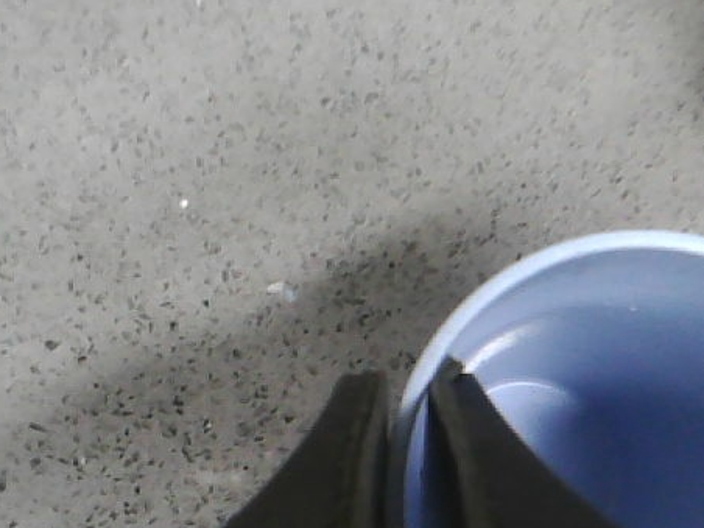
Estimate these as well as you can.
How far away from the viewer does the cup at x=686, y=440 sit? Measure in millimetres. Leave out the unit.
=> 160
More than 480 mm between the camera and the point at x=288, y=292? Answer yes or no.
=> no
Nearer to camera: the point at x=511, y=226, or the point at x=539, y=257?
=> point at x=539, y=257
Please determine how far apart the point at x=150, y=396 and the cup at x=686, y=440 are. Measure in millimetres. Leave out the unit.
=> 135
I'd like the distance from the camera to the point at x=648, y=19. Measure in millimetres. Leave out the unit.
=> 254
